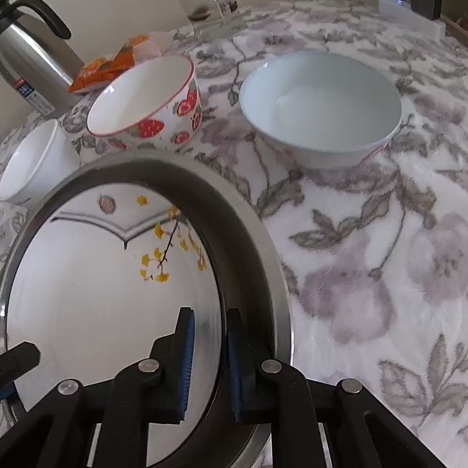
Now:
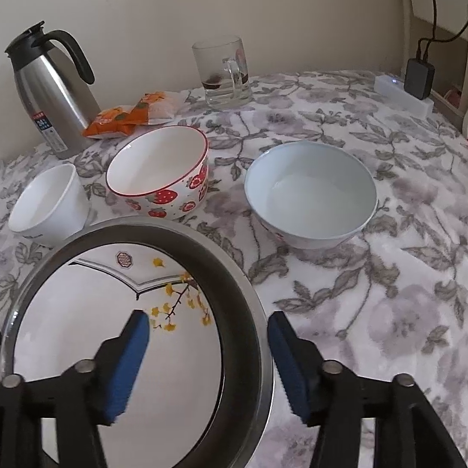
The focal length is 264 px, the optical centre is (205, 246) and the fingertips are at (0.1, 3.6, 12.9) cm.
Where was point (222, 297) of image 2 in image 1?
[222, 233]
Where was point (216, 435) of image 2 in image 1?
[223, 406]
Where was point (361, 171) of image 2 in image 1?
[377, 77]
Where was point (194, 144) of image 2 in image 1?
[179, 69]
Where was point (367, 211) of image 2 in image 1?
[392, 118]
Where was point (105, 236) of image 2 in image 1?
[86, 183]
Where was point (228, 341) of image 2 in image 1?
[231, 286]
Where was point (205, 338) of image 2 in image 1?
[202, 286]
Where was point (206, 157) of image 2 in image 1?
[193, 79]
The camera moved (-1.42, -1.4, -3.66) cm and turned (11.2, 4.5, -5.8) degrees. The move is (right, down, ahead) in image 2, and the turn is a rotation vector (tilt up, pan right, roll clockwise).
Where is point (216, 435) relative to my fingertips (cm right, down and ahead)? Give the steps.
Match in image 1: (223, 406)
Lens distortion: too large to triangulate
Depth by eye ≈ 11.3 cm
Right of the camera ≈ 0.6 cm
Down from the camera ≈ 10.0 cm
Offset = (right, down, depth) - fingertips = (0.6, 10.0, 11.3) - (0.1, 3.6, 12.9) = (0.5, 6.4, -1.6) cm
If I closed now, would that point be between the fingertips? no
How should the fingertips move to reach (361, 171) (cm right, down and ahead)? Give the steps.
Match in image 1: (377, 77)
Lens distortion: too large to triangulate
Depth by eye ≈ 19.8 cm
Right of the camera ≈ 13.8 cm
Down from the camera ≈ -6.6 cm
Offset = (right, down, depth) - fingertips = (13.8, -6.6, 19.8) - (0.1, 3.6, 12.9) = (13.7, -10.2, 6.9) cm
If I closed now, would that point be between the fingertips? no
